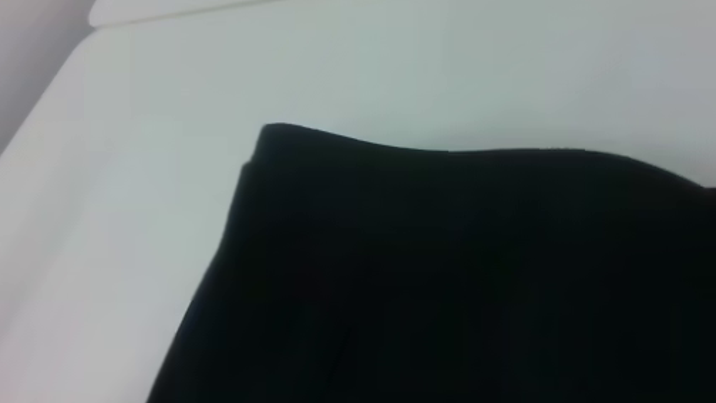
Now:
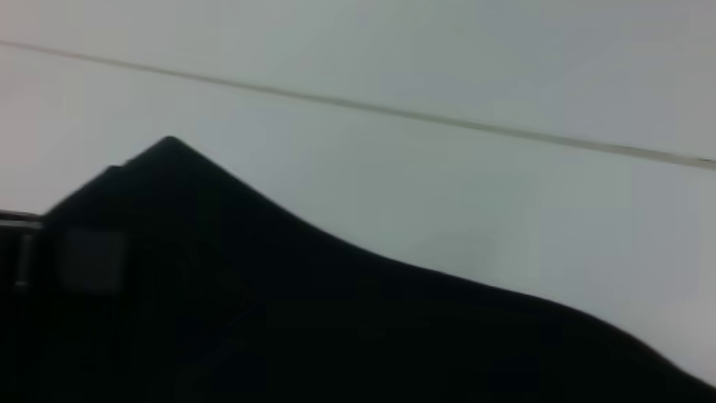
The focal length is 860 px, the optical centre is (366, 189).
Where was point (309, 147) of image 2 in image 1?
[475, 20]
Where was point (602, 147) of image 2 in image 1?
out of view
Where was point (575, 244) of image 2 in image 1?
out of view
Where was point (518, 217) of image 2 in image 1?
[713, 19]
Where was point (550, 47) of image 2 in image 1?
out of view
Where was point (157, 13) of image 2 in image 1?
out of view
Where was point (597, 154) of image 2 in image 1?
out of view
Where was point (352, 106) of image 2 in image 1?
out of view
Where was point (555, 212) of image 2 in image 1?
out of view
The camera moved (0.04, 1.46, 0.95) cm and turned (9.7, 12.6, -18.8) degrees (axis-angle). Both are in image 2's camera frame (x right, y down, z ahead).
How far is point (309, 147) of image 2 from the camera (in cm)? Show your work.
Same point in image 1: (475, 20)
Lens distortion: small
With the camera's turn undone = (475, 20) rotated by (-9.7, -12.6, 18.8) degrees = (312, 179)
Disparity in y = 179 - 147 = 32 px
Pixels from centre = 179 - 189 = -10 px
Depth = (focal length × move down - pixels from centre × move ahead) / disparity = (860 × 1.46 - (-10) × 0.95) / 32 = (1255.6 - (-9.5)) / 32 = 1265.1 / 32 = 39.5 cm
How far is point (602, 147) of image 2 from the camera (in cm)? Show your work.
Same point in image 1: out of view, so can't triangulate
Depth by eye ≈ 34.6 cm
